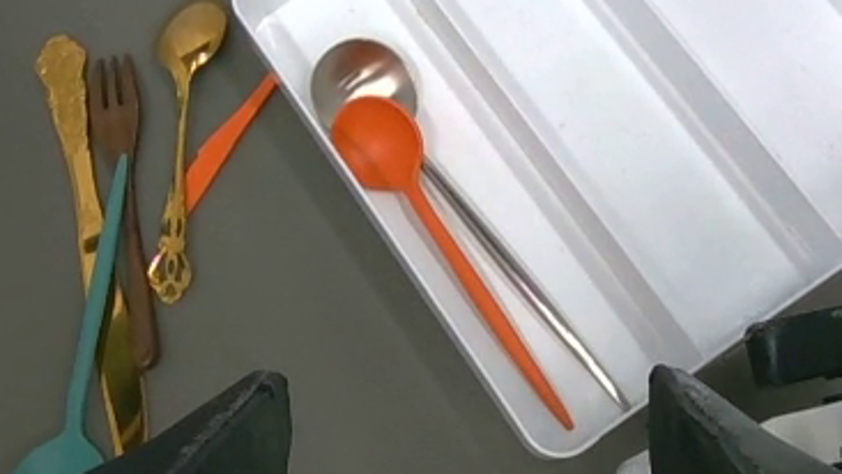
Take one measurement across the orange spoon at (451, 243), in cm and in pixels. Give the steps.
Real span ≈ 17.2 cm
Endpoints: (353, 101), (571, 417)
Span in the image = sqrt((571 - 353)^2 + (417 - 101)^2) = 384 px
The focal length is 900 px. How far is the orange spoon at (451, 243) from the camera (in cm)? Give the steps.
Distance from the camera = focal length * real span / span in the image = 900 * 17.2 / 384 = 40.3 cm
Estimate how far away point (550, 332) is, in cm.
40.5
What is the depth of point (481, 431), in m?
0.398
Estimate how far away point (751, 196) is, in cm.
42.1
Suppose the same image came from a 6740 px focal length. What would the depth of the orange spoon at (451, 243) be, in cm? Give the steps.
Distance from the camera = focal length * real span / span in the image = 6740 * 17.2 / 384 = 301.9 cm
